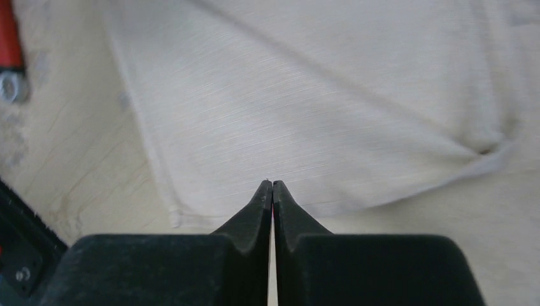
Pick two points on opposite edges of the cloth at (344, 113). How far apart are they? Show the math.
Actual size ≈ 27.9 cm
Endpoints: (136, 113), (519, 113)
Size in the image = 519 - 136 = 383 px
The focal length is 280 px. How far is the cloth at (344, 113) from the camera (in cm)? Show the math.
Distance from the camera = focal length * actual size / size in the image = 280 * 27.9 / 383 = 20.4 cm
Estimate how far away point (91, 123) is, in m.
0.264
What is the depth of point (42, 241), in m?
0.303
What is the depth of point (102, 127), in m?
0.260
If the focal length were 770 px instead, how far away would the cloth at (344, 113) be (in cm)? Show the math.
Distance from the camera = focal length * actual size / size in the image = 770 * 27.9 / 383 = 56.1 cm
